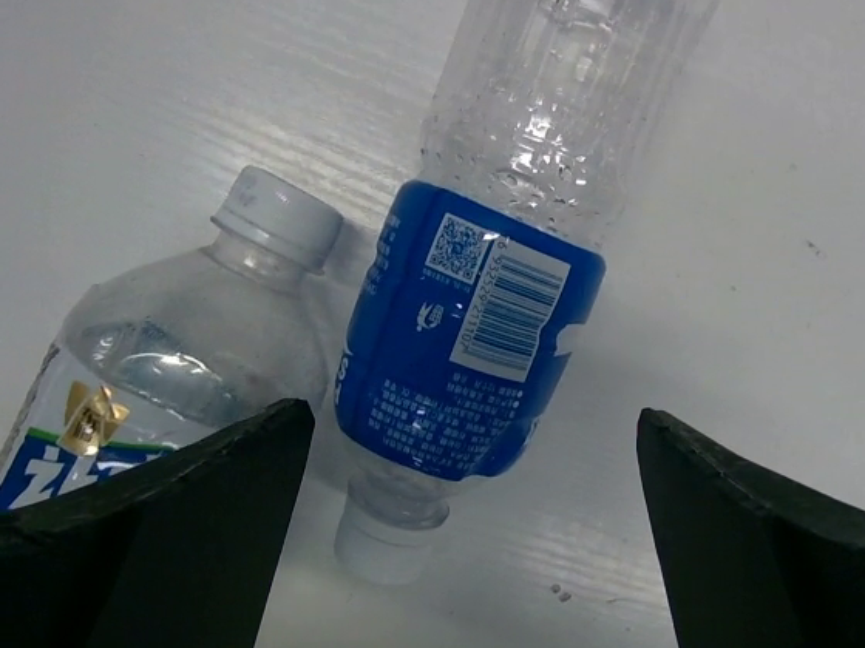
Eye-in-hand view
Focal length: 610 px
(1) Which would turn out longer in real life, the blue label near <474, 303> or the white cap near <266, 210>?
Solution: blue label
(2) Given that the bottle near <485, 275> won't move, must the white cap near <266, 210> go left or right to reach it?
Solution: right
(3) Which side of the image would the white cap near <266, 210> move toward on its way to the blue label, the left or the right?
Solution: right
